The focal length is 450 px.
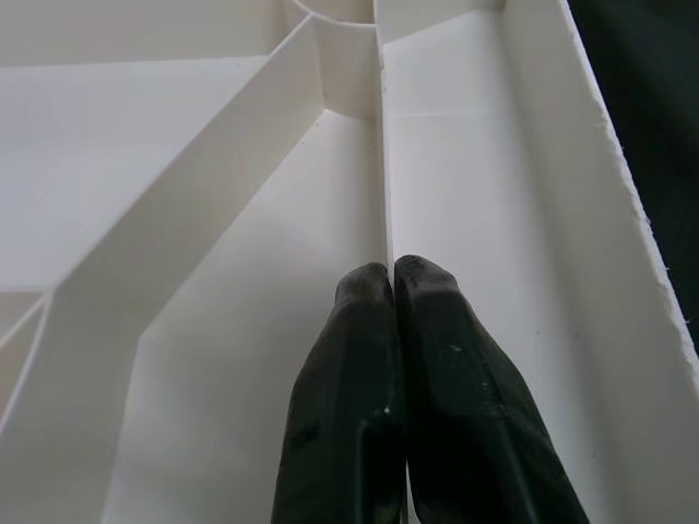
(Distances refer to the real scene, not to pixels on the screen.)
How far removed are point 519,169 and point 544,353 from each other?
63 mm

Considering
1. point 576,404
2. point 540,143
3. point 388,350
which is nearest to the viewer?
point 388,350

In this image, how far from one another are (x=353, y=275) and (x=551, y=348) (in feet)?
0.202

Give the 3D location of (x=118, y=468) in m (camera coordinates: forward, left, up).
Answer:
(0.113, 0.059, -0.053)

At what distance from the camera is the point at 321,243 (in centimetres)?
14.0

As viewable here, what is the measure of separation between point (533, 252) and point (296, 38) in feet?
0.341

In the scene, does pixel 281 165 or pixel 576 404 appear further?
pixel 281 165

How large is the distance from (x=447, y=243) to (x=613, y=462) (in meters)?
0.070

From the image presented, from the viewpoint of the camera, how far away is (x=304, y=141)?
164mm

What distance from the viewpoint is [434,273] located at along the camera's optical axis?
85 millimetres

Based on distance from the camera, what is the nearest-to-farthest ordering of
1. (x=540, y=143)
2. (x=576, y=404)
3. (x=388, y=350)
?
(x=388, y=350) → (x=576, y=404) → (x=540, y=143)

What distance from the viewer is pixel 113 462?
11.4cm

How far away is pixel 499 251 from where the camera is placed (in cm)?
13.3

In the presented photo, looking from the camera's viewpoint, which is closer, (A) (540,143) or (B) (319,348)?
(B) (319,348)

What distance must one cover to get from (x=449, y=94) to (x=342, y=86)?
0.041 metres

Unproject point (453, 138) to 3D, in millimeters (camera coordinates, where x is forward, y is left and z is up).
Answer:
(156, -37, 43)

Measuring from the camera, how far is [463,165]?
0.492ft

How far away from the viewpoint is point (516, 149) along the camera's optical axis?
15.2 cm

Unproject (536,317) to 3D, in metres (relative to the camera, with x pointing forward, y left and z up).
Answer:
(0.122, -0.052, -0.016)

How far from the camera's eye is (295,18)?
137 mm

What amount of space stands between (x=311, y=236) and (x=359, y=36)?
6.9 centimetres

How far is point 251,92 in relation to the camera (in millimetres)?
142
